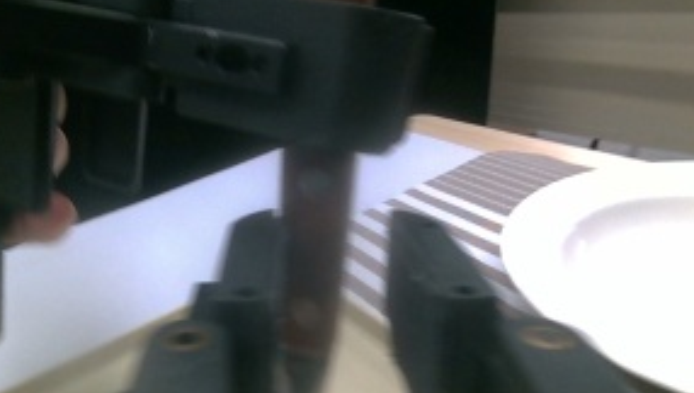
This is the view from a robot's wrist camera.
How far off is the plate at pixel <668, 270> from the handle at pixel <314, 234> in cm?
approx. 29.1 cm

How far off is pixel <685, 372> from pixel <23, 386> in cm?
approx. 30.6 cm

How far off is pixel <510, 47> from pixel <413, 146> in cm?
approx. 120.4 cm

How far off is pixel <437, 40> from pixel <69, 37> in cm?
approx. 118.2 cm

How far back from the lens is the plate at pixel <668, 270> in cm?
approx. 31.1 cm

Camera-to-pixel <413, 146> range in cm?
approx. 52.8 cm

